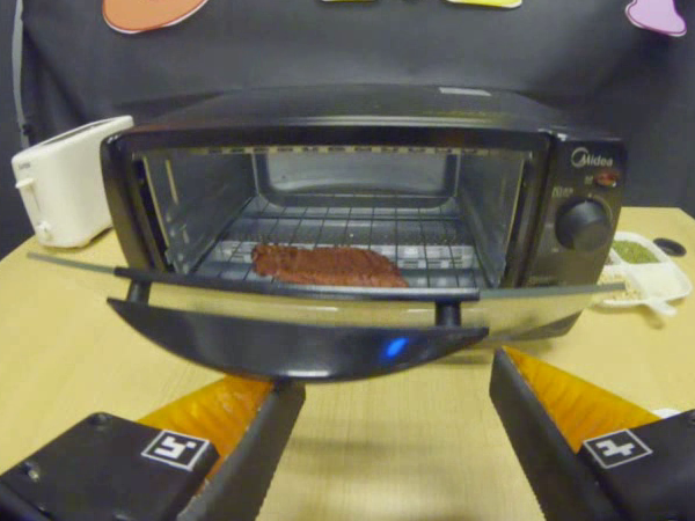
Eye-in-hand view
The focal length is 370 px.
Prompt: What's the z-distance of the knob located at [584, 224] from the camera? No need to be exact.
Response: 18 cm

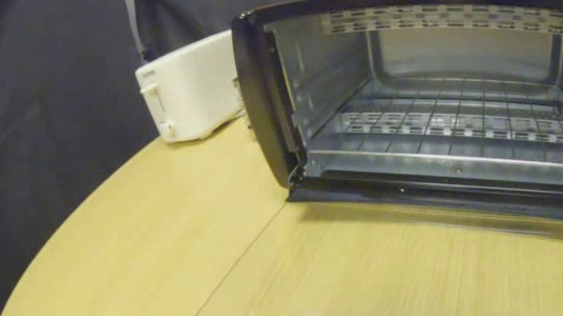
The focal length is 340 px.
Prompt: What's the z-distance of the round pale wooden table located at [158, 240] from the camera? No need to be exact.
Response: 36 cm

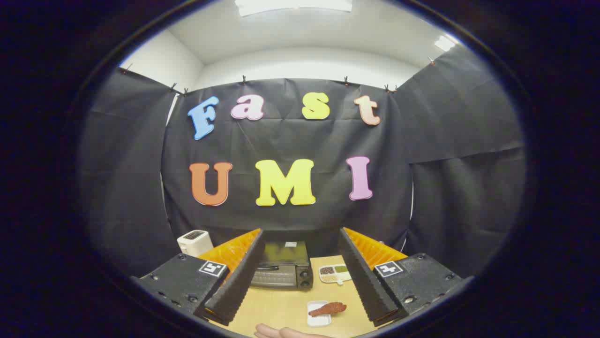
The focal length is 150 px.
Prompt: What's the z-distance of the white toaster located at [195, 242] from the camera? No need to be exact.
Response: 53 cm

